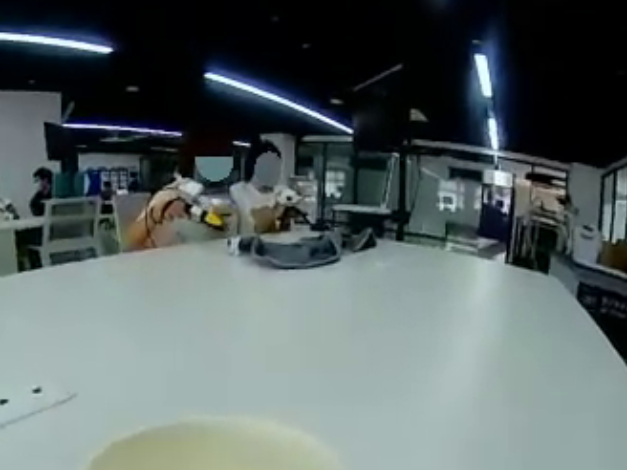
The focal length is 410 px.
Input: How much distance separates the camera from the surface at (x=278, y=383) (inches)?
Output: ~13.7 in
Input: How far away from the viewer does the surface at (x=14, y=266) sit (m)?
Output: ~2.043 m
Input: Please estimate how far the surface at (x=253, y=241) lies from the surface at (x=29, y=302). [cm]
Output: ~57.4 cm
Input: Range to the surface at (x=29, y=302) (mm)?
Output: ~526 mm
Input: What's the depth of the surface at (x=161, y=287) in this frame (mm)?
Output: ~667 mm
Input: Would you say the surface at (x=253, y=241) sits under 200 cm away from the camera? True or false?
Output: true
